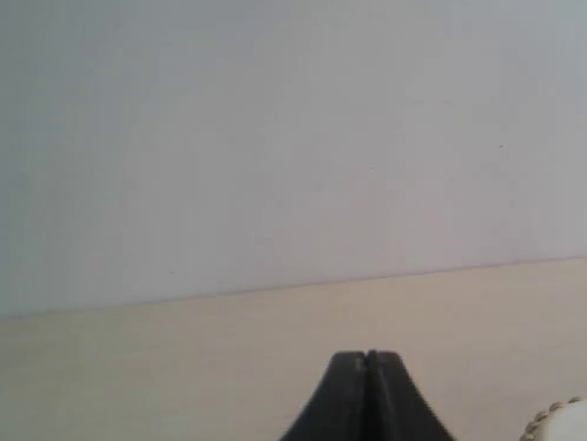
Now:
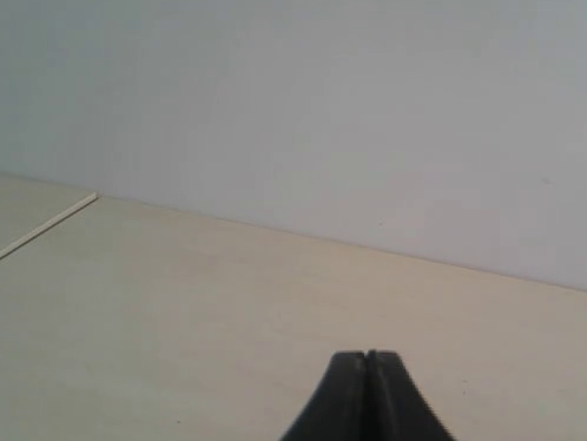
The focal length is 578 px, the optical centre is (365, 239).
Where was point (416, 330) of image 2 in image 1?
[229, 374]
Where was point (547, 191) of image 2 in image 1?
[322, 201]
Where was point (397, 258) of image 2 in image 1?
[199, 306]
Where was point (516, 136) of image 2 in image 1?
[277, 157]
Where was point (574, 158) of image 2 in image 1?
[335, 165]
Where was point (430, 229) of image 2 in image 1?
[224, 267]
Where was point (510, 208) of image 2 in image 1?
[294, 225]
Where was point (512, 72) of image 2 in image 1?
[252, 99]
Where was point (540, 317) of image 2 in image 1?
[348, 319]
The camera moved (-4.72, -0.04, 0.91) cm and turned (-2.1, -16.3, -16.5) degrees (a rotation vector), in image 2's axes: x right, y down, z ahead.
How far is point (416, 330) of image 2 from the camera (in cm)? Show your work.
Match in image 1: (229, 374)
Lens distortion: small
Without the rotation = (229, 374) rotated by (2.1, 16.3, 16.5) degrees = (366, 329)
Shift in x = 366 - 416 = -50 px
Pixels from centre = 366 - 365 = 1 px
Depth = (focal length × move right - pixels from centre × move ahead) / shift = (578 × (-4.72) - 1 × 0.91) / (-50) = (-2728.16 - 0.91) / (-50) = -2729.07 / (-50) = 54.6 cm
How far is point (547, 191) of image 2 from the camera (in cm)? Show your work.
Match in image 1: (322, 201)
Lens distortion: small
Without the rotation = (322, 201) rotated by (2.1, 16.3, 16.5) degrees = (502, 192)
Shift in x = 502 - 547 = -45 px
Pixels from centre = 502 - 365 = 137 px
Depth = (focal length × move right - pixels from centre × move ahead) / shift = (578 × (-4.72) - 137 × 0.91) / (-45) = (-2728.16 - 124.67) / (-45) = -2852.83 / (-45) = 63.4 cm
